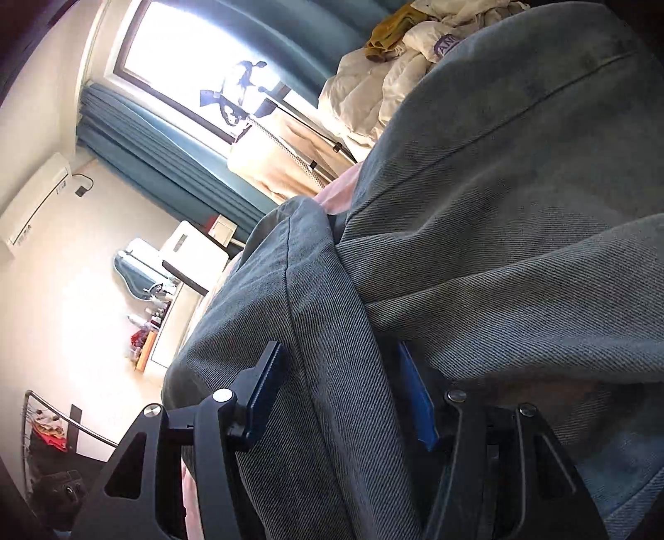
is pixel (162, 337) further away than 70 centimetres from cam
Yes.

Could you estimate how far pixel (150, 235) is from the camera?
148.0 centimetres.

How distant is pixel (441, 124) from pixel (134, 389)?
171.3 centimetres.

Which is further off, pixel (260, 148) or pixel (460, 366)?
Pixel (260, 148).

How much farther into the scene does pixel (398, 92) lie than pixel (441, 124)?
42.7 centimetres.

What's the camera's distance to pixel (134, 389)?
102.9 centimetres.

